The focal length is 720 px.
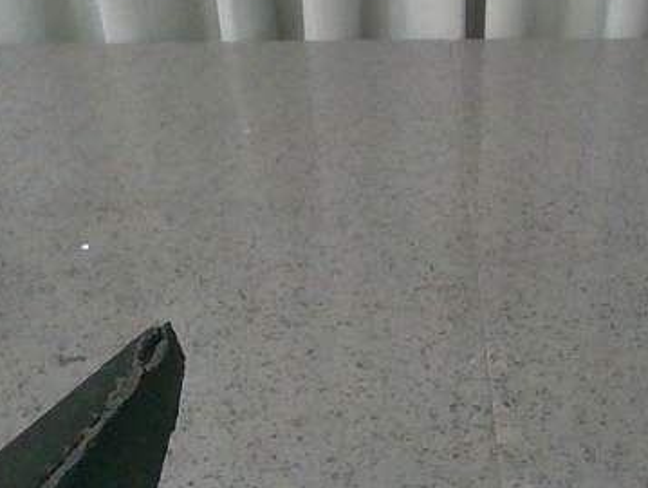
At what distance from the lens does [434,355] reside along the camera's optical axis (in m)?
0.328

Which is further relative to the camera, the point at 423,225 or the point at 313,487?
the point at 423,225

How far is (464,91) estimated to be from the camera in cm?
57.2

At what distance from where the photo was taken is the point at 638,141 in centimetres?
48.4

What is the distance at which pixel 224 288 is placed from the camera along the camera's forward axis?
0.378 meters

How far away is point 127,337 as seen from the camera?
35.3cm

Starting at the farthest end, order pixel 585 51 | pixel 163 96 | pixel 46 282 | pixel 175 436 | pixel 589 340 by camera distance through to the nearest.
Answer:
pixel 585 51 → pixel 163 96 → pixel 46 282 → pixel 589 340 → pixel 175 436

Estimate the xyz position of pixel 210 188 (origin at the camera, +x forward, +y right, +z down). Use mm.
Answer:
(463, -71, -36)

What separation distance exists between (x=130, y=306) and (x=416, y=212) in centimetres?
16.8

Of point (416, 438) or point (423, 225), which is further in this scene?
point (423, 225)

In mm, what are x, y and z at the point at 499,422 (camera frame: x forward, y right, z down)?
(295, 72, 72)

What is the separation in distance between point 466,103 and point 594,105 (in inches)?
3.93

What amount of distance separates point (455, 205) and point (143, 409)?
0.356 m

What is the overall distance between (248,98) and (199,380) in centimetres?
30.8

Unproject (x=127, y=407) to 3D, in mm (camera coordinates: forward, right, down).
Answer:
(86, -22, 19)

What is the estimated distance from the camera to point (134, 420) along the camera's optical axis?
8.9 centimetres

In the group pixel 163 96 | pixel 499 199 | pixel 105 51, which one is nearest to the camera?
pixel 499 199

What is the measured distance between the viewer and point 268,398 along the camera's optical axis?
0.315 meters

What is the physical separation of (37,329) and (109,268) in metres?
0.052

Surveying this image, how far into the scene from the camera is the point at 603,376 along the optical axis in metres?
0.310

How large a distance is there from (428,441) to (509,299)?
0.098 meters

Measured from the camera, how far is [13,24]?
749mm

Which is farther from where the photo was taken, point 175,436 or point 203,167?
point 203,167
